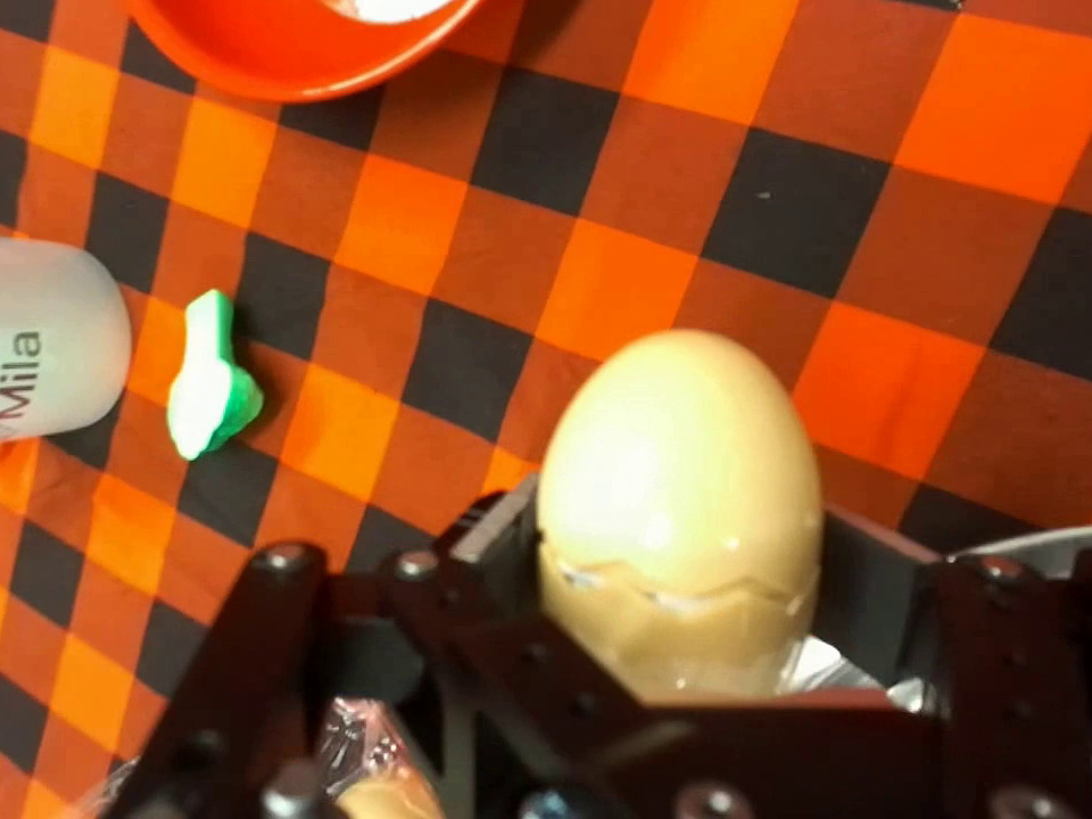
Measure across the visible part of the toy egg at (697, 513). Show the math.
Actual size ~ 4.8 cm
Edges: (536, 517), (821, 510)
Size in pixels = sqrt((821 - 536)**2 + (517 - 510)**2) = 285 px
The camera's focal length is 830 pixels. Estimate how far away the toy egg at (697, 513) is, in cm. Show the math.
Distance from the camera = focal length * actual size / size in pixels = 830 * 4.8 / 285 = 14.0 cm
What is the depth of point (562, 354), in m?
0.284
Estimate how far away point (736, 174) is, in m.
0.257
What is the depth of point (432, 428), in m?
0.305
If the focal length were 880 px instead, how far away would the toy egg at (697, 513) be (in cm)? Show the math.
Distance from the camera = focal length * actual size / size in pixels = 880 * 4.8 / 285 = 14.8 cm
